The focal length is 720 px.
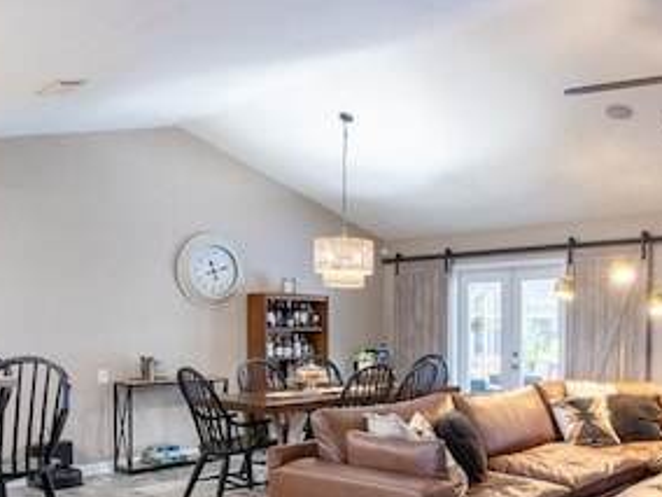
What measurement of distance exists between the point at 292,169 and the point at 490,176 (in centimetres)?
215

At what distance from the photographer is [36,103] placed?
17.0 feet

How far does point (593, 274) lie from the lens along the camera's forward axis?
6.81 meters

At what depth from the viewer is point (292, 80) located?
568cm

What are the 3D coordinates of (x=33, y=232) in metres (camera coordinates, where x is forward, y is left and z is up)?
(6.66, 2.36, 0.08)

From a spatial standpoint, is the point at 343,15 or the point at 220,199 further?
the point at 220,199

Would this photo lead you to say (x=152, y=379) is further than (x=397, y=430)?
Yes

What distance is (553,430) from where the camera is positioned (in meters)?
5.11

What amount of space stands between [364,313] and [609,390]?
3.96 meters

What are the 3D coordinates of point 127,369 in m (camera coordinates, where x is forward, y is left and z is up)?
(7.00, 1.79, -1.14)

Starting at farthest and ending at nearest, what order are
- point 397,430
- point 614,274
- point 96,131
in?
1. point 96,131
2. point 614,274
3. point 397,430

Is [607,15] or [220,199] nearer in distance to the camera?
[607,15]

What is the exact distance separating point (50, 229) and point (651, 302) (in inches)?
199

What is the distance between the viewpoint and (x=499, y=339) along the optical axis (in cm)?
778

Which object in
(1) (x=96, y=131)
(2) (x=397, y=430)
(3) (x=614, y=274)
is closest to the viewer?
(2) (x=397, y=430)

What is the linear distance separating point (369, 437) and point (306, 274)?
4808 mm

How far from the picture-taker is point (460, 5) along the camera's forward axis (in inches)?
159

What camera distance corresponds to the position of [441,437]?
3904 millimetres

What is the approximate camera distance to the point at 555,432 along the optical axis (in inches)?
201

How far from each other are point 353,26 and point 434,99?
1.66 metres

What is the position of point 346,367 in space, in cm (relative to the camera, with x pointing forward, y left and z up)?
(859, -20, -142)

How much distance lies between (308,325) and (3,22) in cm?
505

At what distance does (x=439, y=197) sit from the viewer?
745 cm
